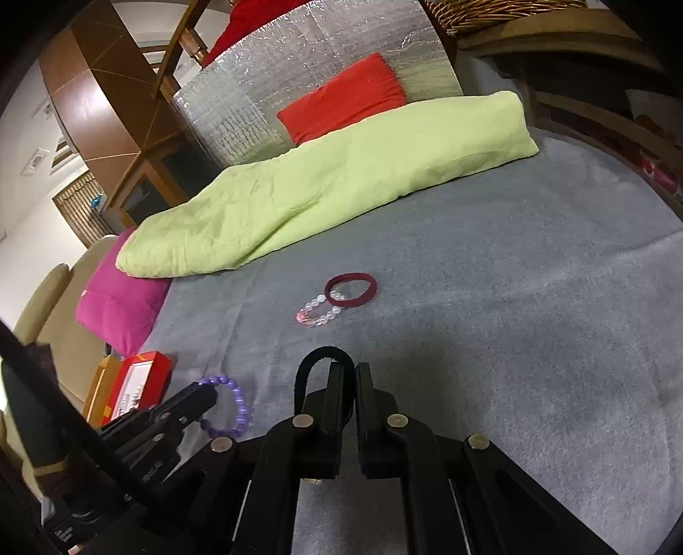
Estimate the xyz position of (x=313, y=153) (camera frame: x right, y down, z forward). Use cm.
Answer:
(-5.8, -26.3, 41.5)

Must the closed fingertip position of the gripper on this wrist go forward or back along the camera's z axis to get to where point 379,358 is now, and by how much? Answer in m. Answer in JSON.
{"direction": "forward", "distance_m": 0.065}

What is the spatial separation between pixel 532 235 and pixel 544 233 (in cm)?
1.4

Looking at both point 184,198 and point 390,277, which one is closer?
point 390,277

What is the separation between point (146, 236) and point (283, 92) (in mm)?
653

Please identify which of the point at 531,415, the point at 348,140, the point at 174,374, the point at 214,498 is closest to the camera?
the point at 214,498

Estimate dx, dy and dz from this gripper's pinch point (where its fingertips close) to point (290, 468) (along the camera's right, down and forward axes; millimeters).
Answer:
(-15, 4, -75)

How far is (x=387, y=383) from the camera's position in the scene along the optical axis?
177 mm

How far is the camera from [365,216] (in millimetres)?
347

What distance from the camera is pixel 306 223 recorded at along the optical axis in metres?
0.381

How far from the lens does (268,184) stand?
0.428 metres

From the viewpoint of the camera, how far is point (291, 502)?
44mm

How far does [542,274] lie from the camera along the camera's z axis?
0.556 feet

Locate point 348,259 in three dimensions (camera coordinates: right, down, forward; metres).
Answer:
(0.003, -0.047, 0.296)

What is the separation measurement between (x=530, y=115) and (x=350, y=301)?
2.978 feet

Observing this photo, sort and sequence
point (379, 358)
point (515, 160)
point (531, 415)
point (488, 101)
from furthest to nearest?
point (515, 160) > point (488, 101) > point (379, 358) > point (531, 415)

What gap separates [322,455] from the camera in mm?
65

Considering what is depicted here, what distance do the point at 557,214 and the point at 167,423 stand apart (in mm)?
376

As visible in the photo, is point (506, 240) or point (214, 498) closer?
point (214, 498)

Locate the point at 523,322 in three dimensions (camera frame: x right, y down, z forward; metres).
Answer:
(0.127, 0.016, 0.156)

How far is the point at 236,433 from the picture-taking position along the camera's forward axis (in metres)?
0.202

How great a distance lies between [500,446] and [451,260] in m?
0.164

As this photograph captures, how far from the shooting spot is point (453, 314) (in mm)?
189

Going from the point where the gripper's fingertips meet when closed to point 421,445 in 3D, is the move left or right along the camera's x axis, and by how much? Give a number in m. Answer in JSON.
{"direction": "right", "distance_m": 0.020}

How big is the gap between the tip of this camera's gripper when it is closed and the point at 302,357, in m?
0.110

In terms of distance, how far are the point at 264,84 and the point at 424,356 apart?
3.216ft

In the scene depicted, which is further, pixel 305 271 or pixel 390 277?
pixel 305 271
